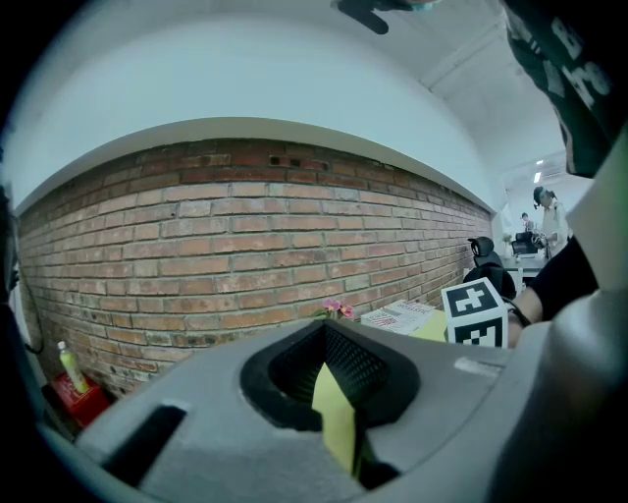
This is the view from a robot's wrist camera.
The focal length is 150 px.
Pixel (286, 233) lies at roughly 0.47 metres from the camera.
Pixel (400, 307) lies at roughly 0.52 metres from the camera.
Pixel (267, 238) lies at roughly 0.45 metres from the camera.
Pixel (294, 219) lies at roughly 0.48 metres from the camera.
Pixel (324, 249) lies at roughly 0.51 metres from the camera.
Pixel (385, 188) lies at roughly 0.64 metres from the camera.
